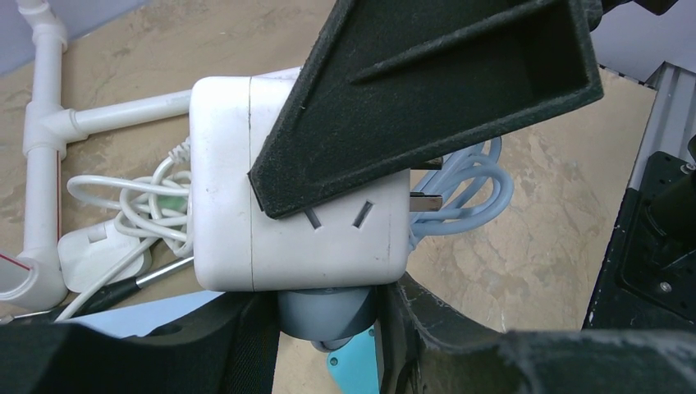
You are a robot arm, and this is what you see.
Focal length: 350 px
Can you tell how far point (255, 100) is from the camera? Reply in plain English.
The camera sees point (255, 100) at a depth of 87 mm.
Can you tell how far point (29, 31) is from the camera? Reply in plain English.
The camera sees point (29, 31) at a depth of 465 mm.
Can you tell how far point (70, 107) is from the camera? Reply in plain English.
The camera sees point (70, 107) at a depth of 416 mm.
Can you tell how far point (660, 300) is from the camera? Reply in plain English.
The camera sees point (660, 300) at a depth of 324 mm.
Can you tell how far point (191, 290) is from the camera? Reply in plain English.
The camera sees point (191, 290) at a depth of 313 mm.
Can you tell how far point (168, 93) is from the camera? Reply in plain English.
The camera sees point (168, 93) at a depth of 439 mm.
